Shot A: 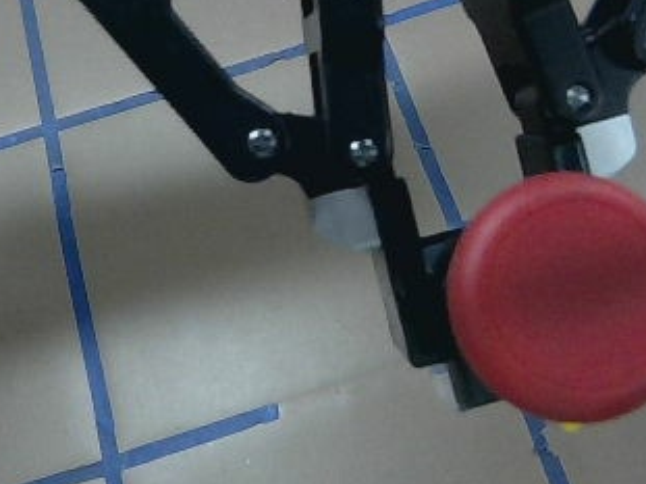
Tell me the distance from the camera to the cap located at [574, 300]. roughly 15.6 centimetres
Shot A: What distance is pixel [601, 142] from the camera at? roughly 18.9 centimetres
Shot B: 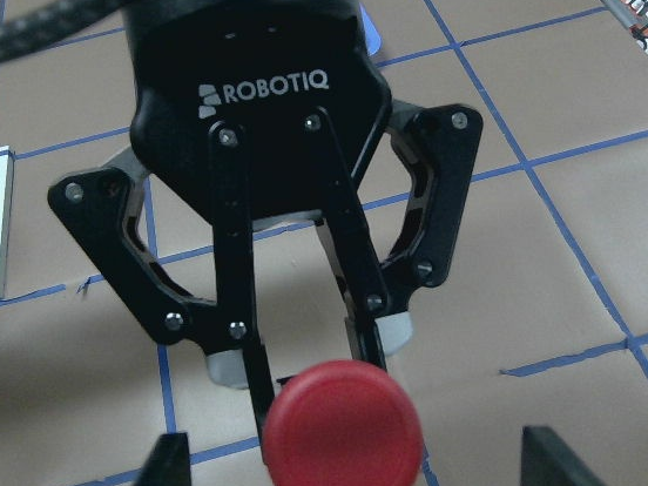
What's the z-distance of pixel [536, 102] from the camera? roughly 74.2 centimetres
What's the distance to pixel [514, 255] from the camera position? roughly 62.5 centimetres
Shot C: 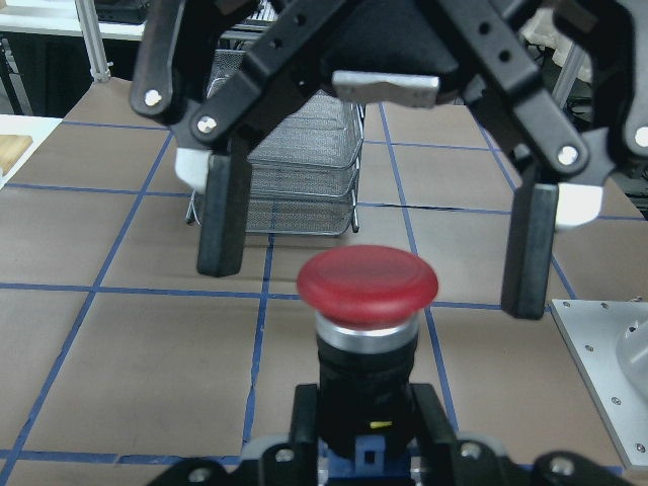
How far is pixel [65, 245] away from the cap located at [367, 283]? roughly 73.4 centimetres
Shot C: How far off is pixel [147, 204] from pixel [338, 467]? roughly 76.6 centimetres
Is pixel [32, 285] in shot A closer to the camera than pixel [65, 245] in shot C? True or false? true
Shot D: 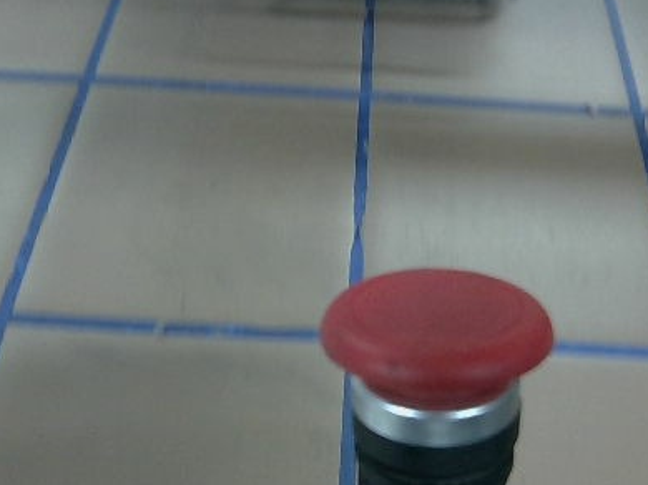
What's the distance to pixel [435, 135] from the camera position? roughly 65.1 centimetres
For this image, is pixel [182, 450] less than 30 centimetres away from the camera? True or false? false
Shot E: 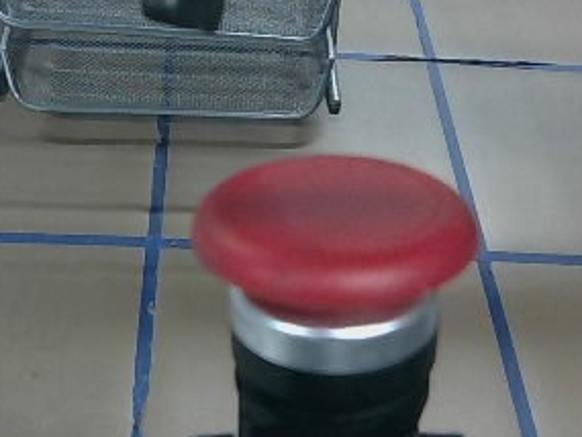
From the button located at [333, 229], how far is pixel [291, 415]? roughly 2.5 centimetres
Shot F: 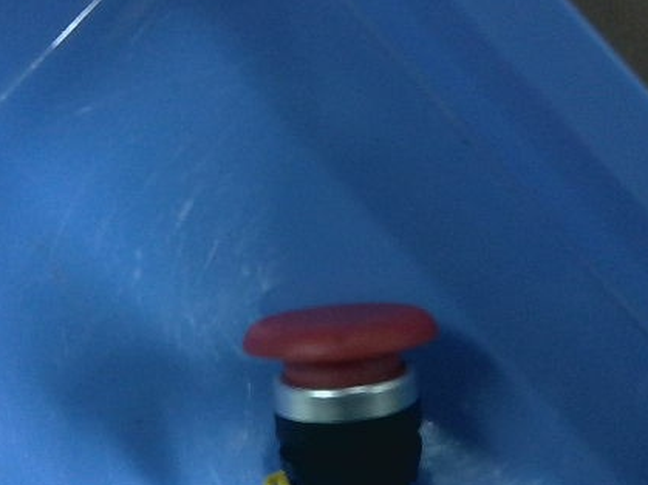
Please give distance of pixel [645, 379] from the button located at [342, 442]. roughly 7.2 centimetres
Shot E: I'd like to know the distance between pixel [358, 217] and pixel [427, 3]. roughly 85.3 centimetres
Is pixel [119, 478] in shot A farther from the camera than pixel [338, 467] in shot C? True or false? true
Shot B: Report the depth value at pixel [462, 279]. roughly 61.6 centimetres
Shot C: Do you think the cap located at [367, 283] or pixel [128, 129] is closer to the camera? the cap located at [367, 283]
